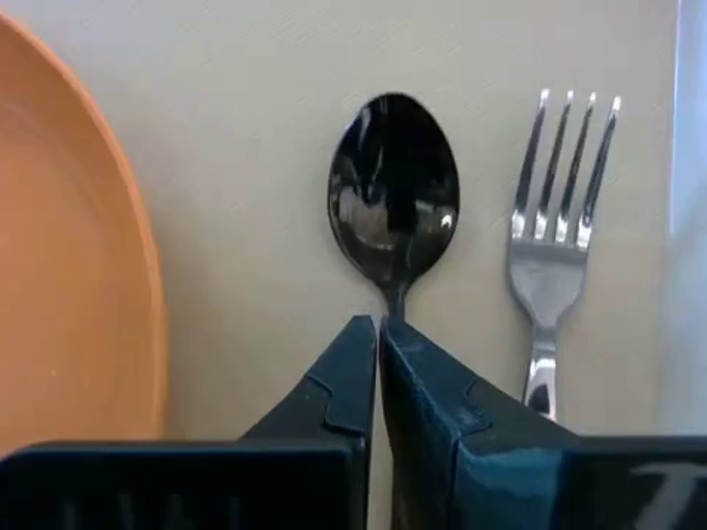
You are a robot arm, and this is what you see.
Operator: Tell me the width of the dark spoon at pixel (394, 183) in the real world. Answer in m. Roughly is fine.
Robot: Approximately 0.04m
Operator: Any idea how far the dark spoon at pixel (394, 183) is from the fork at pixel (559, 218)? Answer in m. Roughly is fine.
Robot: Approximately 0.05m
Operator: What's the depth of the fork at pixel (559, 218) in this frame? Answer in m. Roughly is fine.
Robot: Approximately 0.15m
